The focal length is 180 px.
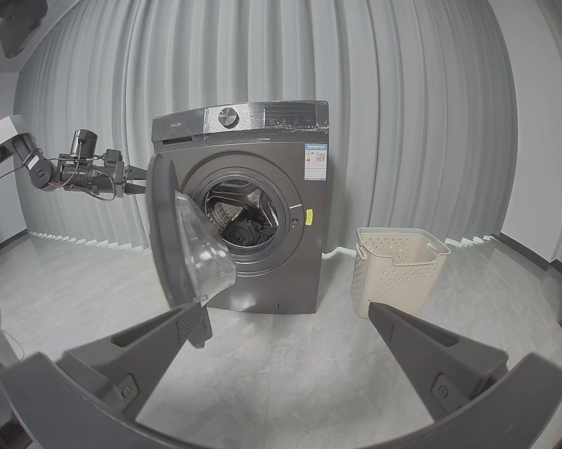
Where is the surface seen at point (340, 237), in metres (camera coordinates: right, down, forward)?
(0.423, 0.095, 1.254)

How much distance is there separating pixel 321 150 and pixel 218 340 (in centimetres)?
80.6

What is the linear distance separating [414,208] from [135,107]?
211.2cm

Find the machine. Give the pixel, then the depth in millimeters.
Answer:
(253, 204), 887 millimeters

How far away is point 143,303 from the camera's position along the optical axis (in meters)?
0.774

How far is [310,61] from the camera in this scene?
2.648 ft

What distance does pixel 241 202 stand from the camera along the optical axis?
888mm

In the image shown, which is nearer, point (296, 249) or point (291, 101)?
point (291, 101)

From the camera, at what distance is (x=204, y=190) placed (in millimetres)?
570

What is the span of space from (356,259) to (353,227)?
1.536 feet

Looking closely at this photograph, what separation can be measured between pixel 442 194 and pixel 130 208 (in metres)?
2.399

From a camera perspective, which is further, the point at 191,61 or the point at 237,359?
the point at 191,61

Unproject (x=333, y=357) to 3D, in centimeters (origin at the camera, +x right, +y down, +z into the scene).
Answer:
(19.7, 50.2, 57.3)

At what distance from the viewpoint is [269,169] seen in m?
0.536

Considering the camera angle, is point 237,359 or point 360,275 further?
point 360,275

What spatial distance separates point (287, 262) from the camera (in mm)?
657

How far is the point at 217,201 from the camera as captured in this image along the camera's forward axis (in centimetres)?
90.5

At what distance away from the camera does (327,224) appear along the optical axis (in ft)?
3.821
